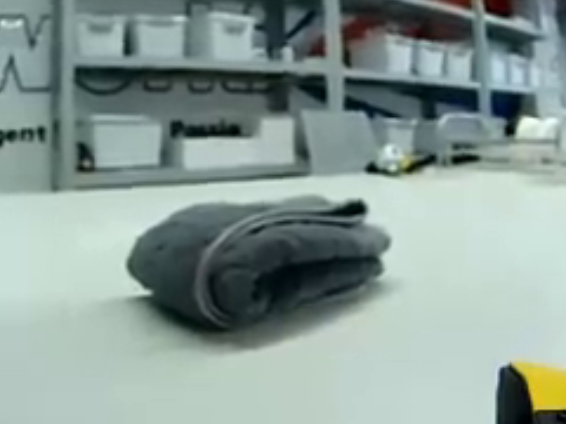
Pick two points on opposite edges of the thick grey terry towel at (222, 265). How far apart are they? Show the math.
True size ≈ 19.3 cm
Edges: (131, 272), (380, 254)
Size in the image = √((380 - 131)² + (272 - 254)²) = 250 px
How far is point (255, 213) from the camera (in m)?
0.337
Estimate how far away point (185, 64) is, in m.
2.526
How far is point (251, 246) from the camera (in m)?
0.309
